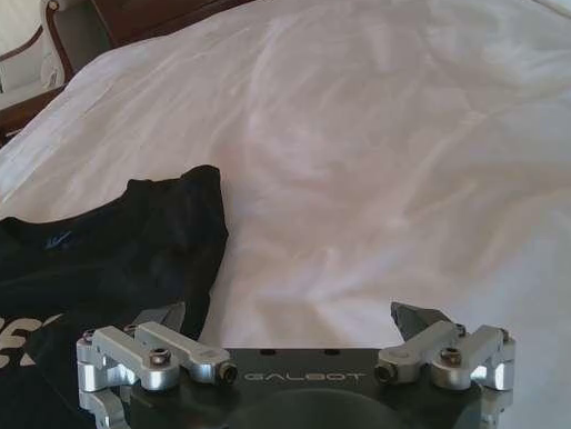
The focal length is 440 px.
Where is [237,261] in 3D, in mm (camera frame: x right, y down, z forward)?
(-42, 41, 378)

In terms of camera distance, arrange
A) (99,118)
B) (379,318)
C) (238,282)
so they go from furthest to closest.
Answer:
(99,118), (238,282), (379,318)

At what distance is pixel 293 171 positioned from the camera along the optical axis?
45.9 cm

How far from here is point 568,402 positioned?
0.676 feet

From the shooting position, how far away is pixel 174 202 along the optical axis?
0.423 meters

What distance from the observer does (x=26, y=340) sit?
0.365 m

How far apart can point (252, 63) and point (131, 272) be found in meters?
0.506

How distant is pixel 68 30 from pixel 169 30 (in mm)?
628

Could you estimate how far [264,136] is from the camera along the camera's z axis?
0.534 metres

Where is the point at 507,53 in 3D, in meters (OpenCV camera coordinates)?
(0.244, -0.177, 0.485)

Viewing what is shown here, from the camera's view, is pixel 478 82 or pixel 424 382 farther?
pixel 478 82

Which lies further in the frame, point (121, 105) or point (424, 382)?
point (121, 105)

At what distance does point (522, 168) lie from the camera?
1.077 feet

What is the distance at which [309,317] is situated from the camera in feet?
0.947

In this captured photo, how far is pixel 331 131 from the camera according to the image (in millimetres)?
491

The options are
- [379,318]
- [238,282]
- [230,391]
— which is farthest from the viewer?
[238,282]

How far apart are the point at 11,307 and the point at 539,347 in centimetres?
43.2

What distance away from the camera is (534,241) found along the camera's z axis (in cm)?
27.1

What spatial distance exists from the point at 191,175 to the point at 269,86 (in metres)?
0.258

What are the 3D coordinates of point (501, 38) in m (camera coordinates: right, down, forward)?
(0.256, -0.209, 0.521)

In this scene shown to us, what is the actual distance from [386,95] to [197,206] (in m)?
0.258

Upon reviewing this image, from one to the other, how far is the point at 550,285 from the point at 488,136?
17.0cm
